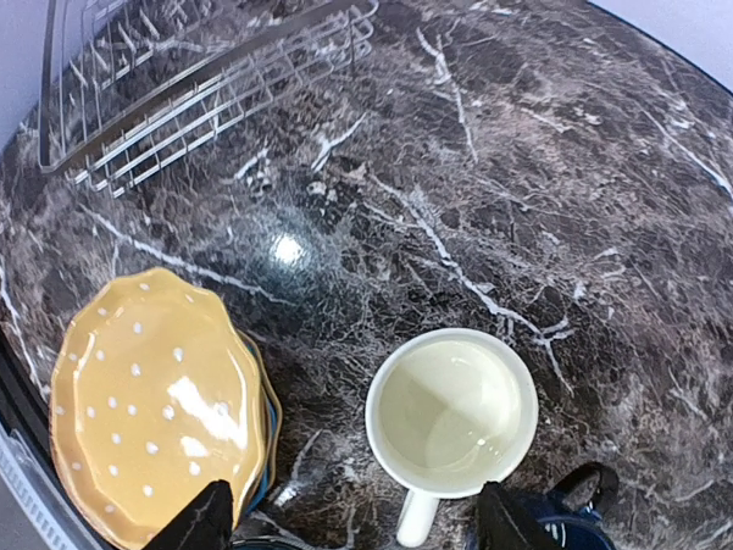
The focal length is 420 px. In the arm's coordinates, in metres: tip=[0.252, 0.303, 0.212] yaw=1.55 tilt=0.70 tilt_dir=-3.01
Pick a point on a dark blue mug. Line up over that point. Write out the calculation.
Dark blue mug: at (575, 529)
Going straight down, the gripper lands at: (386, 449)
Offset right in the image ≈ 0.105 m
Offset up in the image ≈ -0.055 m
Image right, in the arm's axes = (cos(yaw), sin(yaw)) = (cos(1.55), sin(1.55)) = (0.021, 1.000)
Image up, in the arm's axes = (-sin(yaw), cos(yaw)) = (-1.000, 0.021)
Move = offset right × image right + offset up × image up = 0.105 × (0.021, 1.000) + (-0.055) × (-1.000, 0.021) = (0.057, 0.104) m
Target = tip + move = (0.252, 0.303) + (0.057, 0.104) = (0.309, 0.407) m
Distance to move = √(0.057² + 0.104²) = 0.119 m
Lined up to begin with (within 0.02 m)? 0.119 ≥ 0.02, so no
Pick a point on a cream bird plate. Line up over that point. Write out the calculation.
Cream bird plate: at (157, 407)
Going straight down, the gripper lands at: (386, 449)
Offset right in the image ≈ -0.154 m
Offset up in the image ≈ 0.016 m
Image right, in the arm's axes = (cos(yaw), sin(yaw)) = (cos(1.55), sin(1.55)) = (0.021, 1.000)
Image up, in the arm's axes = (-sin(yaw), cos(yaw)) = (-1.000, 0.021)
Move = offset right × image right + offset up × image up = -0.154 × (0.021, 1.000) + 0.016 × (-1.000, 0.021) = (-0.019, -0.154) m
Target = tip + move = (0.252, 0.303) + (-0.019, -0.154) = (0.233, 0.149) m
Distance to move = √((-0.019)² + (-0.154)²) = 0.155 m
Lined up to begin with (within 0.02 m)? 0.155 ≥ 0.02, so no
